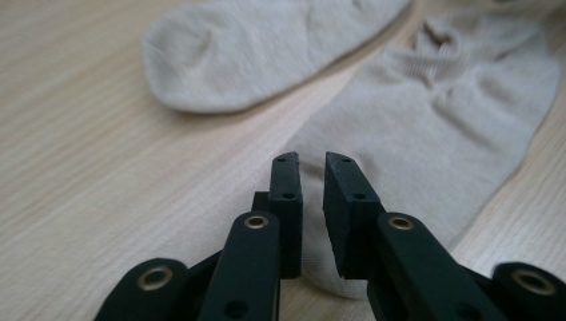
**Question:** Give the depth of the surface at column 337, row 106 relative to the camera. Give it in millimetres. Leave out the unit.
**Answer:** 148

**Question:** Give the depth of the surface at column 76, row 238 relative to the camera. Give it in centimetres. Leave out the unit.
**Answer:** 11.5

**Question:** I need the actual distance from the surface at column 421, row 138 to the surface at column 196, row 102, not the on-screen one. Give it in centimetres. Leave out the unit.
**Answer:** 11.4

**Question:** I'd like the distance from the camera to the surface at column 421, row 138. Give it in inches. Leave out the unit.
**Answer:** 5.3

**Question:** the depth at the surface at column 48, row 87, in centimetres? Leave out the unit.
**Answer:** 15.5

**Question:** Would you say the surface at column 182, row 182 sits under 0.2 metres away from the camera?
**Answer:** Yep.

